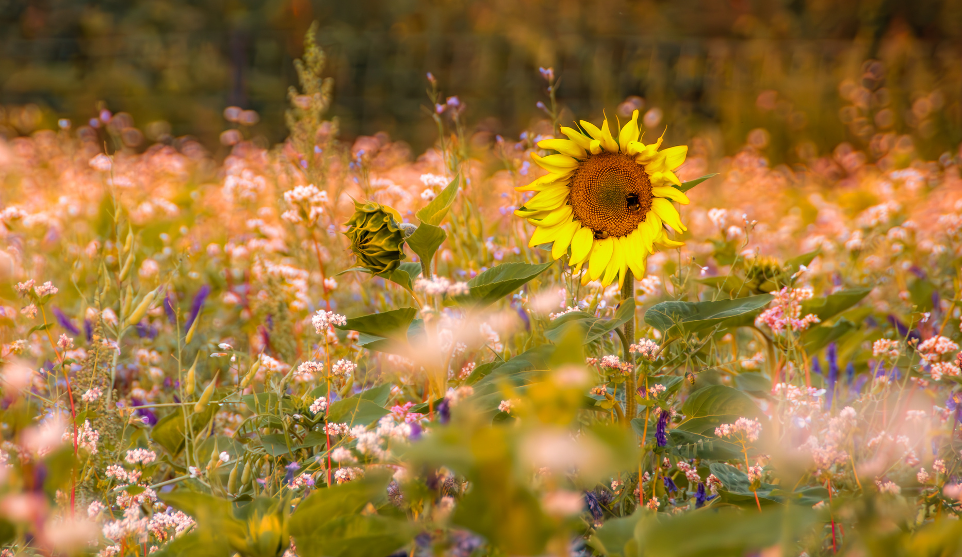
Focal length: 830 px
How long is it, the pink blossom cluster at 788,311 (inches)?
2.3 inches.
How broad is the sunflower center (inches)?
2.7 inches.
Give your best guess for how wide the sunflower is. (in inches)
5.8 inches.
